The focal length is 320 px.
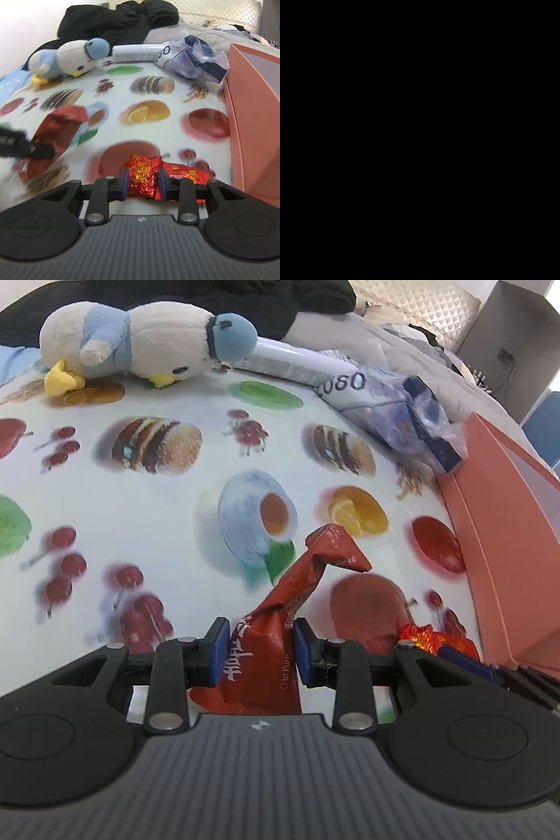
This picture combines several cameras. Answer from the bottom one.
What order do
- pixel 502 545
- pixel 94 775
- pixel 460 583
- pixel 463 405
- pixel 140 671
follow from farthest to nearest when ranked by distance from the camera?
1. pixel 463 405
2. pixel 460 583
3. pixel 502 545
4. pixel 140 671
5. pixel 94 775

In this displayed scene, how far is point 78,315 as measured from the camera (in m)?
0.22

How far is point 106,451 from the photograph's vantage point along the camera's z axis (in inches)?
9.80

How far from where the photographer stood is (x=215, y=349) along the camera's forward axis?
307 mm

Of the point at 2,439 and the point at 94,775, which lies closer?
the point at 94,775

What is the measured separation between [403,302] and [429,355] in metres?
0.73

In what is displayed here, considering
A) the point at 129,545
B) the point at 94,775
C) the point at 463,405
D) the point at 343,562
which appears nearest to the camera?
the point at 94,775

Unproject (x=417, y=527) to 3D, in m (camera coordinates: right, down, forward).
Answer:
(0.154, -0.035, 0.337)

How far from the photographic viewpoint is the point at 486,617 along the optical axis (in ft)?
0.89

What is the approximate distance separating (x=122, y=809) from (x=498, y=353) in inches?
94.84

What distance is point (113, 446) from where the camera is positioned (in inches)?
10.08

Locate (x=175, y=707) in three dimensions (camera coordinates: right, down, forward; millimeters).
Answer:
(-23, 33, 64)

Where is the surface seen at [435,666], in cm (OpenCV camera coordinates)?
(4.6, 3.2, 8.4)

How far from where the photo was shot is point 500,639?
242 mm

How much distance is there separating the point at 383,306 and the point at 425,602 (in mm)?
1801

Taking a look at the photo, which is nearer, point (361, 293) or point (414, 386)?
point (414, 386)

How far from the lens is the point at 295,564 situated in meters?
0.15

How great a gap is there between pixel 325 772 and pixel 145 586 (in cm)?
17.2

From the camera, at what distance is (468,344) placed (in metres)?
1.40

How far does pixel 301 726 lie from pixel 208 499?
22.2 centimetres

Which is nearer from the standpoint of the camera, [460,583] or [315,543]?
[315,543]

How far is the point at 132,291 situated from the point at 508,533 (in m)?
0.65

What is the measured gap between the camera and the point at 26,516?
0.18 meters
